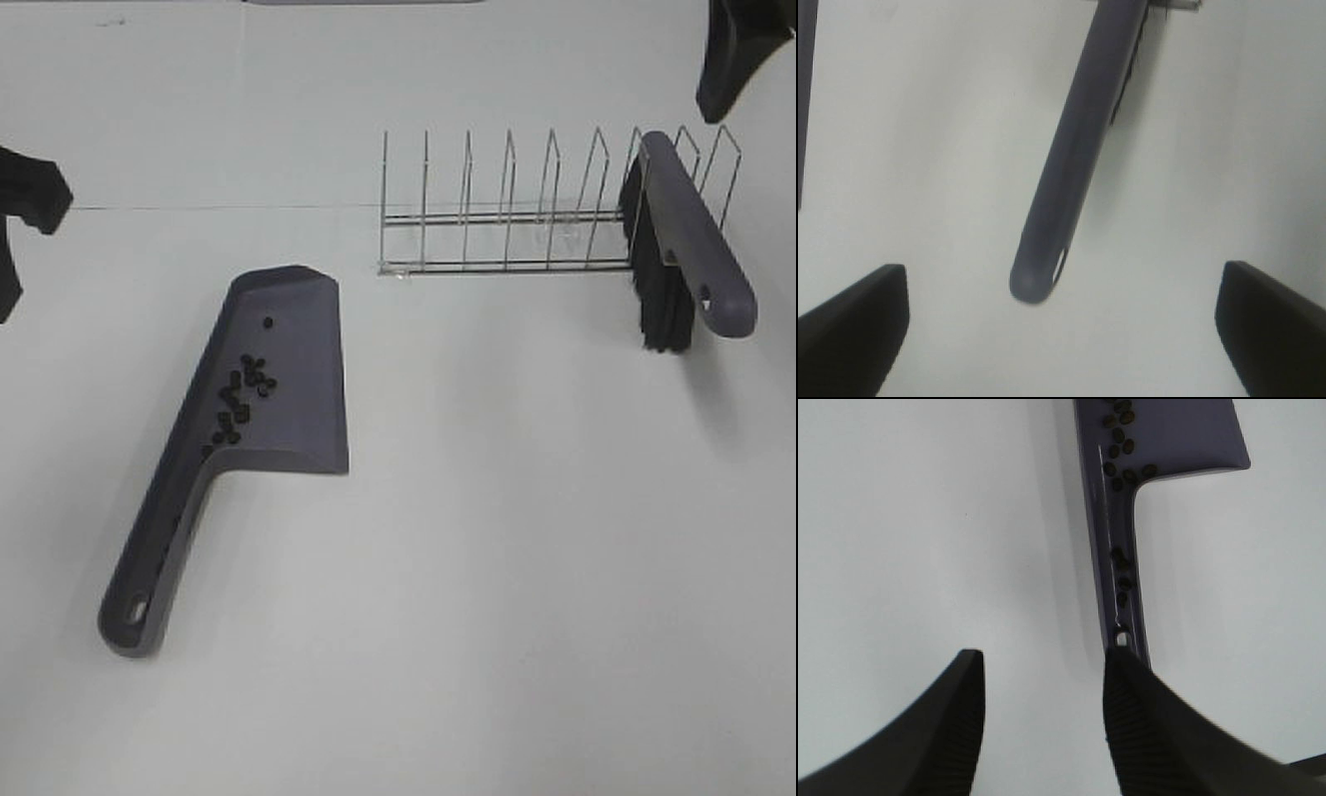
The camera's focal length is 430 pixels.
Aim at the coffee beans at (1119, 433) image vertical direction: up
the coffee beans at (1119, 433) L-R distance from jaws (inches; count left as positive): -2.3
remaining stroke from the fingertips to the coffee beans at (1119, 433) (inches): 8.7
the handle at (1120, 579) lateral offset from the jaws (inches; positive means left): -2.4
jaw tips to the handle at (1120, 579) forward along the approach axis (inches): 7.5
